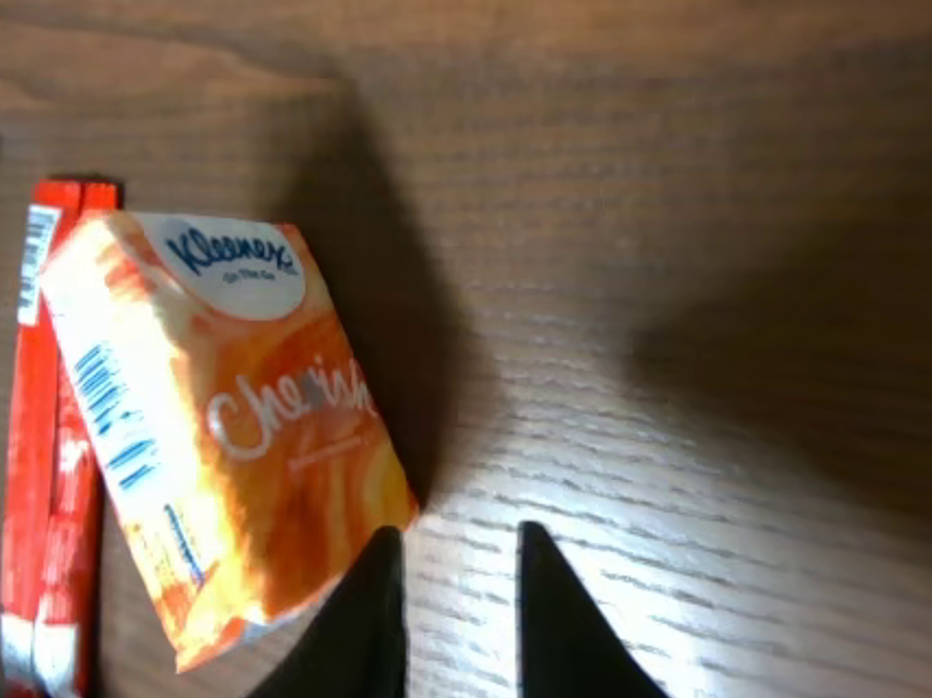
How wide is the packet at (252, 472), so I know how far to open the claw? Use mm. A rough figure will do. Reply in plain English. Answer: The packet at (252, 472) measures 51 mm across.
